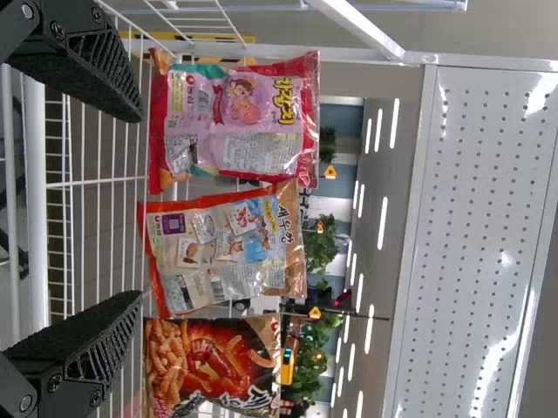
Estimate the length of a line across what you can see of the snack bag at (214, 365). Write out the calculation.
Real size: about 18.8 cm
Endpoints: (145, 366), (281, 365)
Size in the image = sqrt((281 - 145)^2 + (366 - 365)^2) = 136 px
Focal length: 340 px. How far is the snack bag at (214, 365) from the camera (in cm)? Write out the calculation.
Depth = focal length * real size / size in the image = 340 * 18.8 / 136 = 47.0 cm
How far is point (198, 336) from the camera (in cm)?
48.1
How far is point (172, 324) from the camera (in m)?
0.478
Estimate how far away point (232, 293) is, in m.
0.472
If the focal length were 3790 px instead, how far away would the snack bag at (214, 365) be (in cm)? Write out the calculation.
Depth = focal length * real size / size in the image = 3790 * 18.8 / 136 = 523.9 cm
